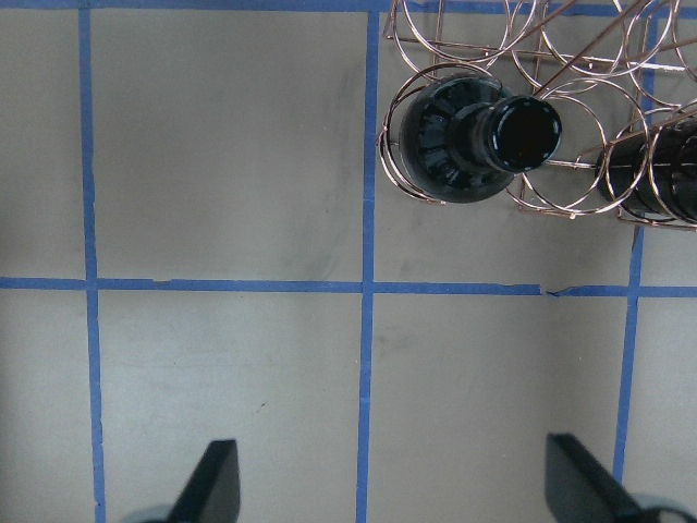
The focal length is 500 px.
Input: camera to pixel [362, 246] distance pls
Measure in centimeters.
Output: ~44.2cm
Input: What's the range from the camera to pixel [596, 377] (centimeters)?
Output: ~45.7cm
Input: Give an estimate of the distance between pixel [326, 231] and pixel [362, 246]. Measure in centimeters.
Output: ~3.4cm
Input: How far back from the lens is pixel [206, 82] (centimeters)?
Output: ~42.5cm
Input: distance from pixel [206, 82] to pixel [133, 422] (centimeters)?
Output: ~31.1cm
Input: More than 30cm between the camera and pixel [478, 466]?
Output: yes
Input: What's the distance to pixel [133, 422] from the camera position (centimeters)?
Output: ~46.1cm
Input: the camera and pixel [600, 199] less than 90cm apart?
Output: yes
